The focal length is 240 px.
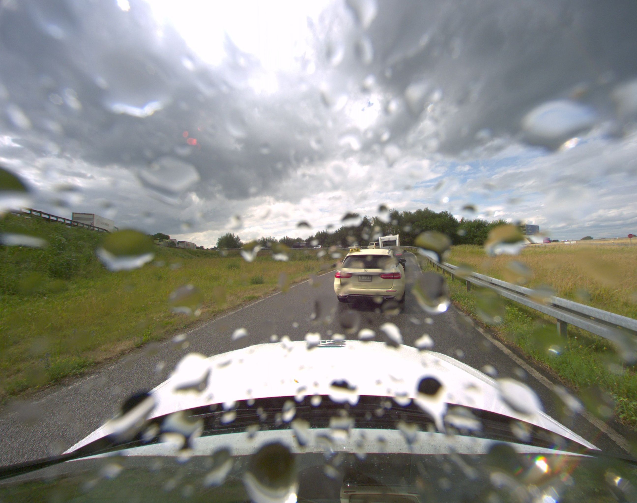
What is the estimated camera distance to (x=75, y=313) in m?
6.12

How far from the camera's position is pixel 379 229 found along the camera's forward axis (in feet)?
229

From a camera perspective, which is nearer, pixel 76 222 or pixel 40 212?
pixel 40 212

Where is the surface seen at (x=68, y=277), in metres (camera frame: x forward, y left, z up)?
(11.35, 12.12, -1.30)

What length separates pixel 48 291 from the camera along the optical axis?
27.4 ft

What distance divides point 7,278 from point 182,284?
16.4 feet

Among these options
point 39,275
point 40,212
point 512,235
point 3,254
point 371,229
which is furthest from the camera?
point 371,229

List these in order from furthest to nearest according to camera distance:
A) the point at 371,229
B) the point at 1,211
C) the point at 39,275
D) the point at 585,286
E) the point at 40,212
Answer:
the point at 371,229 > the point at 40,212 > the point at 1,211 > the point at 39,275 > the point at 585,286

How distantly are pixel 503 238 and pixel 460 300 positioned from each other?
67.7 m

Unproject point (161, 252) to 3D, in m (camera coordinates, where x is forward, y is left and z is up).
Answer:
(45.36, 30.70, -0.38)

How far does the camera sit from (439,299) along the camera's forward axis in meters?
6.73

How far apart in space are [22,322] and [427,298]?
10212 millimetres

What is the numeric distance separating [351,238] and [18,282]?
69402 mm

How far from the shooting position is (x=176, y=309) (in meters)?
6.71

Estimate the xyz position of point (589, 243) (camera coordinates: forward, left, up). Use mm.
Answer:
(32472, -36282, 875)

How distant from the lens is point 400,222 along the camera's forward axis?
6904 cm

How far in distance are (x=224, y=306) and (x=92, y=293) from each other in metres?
6.12

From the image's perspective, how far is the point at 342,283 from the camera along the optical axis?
5916mm

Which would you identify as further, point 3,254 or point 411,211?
point 411,211

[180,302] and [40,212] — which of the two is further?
[40,212]

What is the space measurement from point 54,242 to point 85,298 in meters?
11.2

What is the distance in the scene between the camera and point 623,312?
5.07 meters

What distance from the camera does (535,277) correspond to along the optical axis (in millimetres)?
9591
